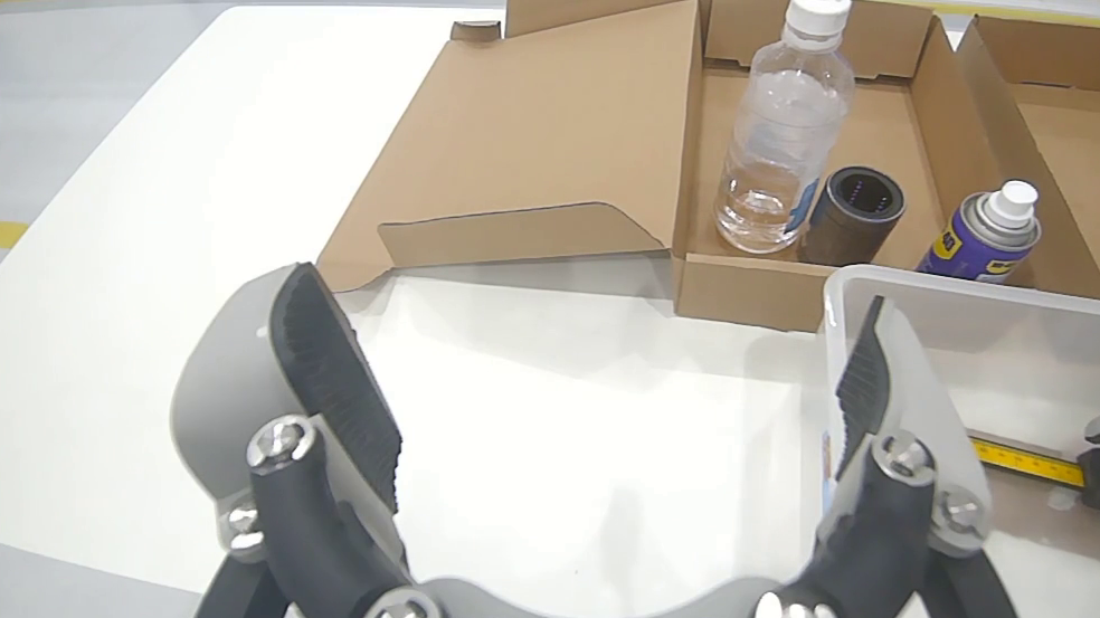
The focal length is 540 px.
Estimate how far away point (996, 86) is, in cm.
42.2
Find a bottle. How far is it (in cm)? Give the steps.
Position in the image: (800, 77)
Edges: (740, 105), (837, 133)
Span in the image = √((837 − 740)² + (133 − 105)²) = 101 px
True span ≈ 5.8 cm
Depth = focal length × true span / span in the image = 540 × 5.8 / 101 = 31.0 cm
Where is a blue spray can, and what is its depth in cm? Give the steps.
Position in the image: (994, 229)
Edges: (955, 212), (1018, 262)
Span in the image = √((1018 − 955)² + (262 − 212)²) = 80 px
True span ≈ 4.3 cm
Depth = focal length × true span / span in the image = 540 × 4.3 / 80 = 29.0 cm
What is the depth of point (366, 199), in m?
0.438
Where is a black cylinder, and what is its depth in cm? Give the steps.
Position in the image: (860, 205)
Edges: (816, 203), (885, 237)
Span in the image = √((885 − 816)² + (237 − 203)²) = 77 px
True span ≈ 4.7 cm
Depth = focal length × true span / span in the image = 540 × 4.7 / 77 = 33.0 cm
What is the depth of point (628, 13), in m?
0.517
